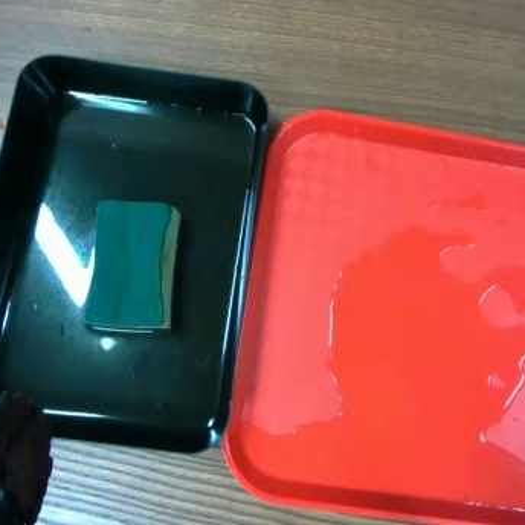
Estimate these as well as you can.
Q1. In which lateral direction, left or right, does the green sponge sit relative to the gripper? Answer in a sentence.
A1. The answer is left.

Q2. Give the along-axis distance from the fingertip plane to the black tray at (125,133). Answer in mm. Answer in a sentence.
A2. The black tray is 328 millimeters ahead.

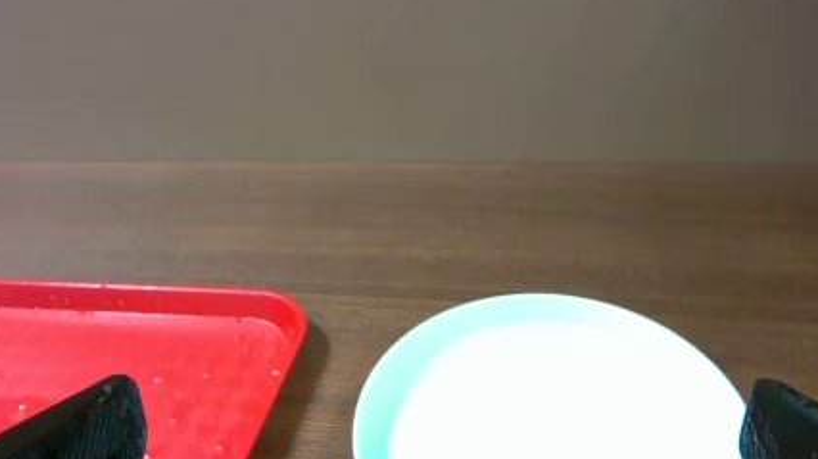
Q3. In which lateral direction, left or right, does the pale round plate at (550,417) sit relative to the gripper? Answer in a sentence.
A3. The answer is right.

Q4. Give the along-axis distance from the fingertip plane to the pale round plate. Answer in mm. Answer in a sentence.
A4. The pale round plate is 173 millimeters ahead.

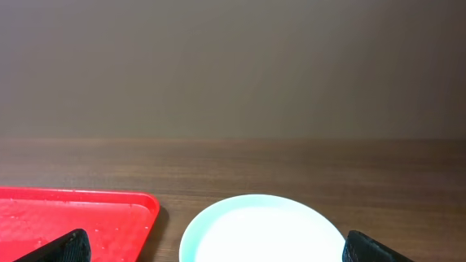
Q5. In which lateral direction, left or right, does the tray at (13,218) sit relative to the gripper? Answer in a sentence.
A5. The answer is left.

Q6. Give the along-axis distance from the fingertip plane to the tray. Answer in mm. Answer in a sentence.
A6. The tray is 239 millimeters ahead.

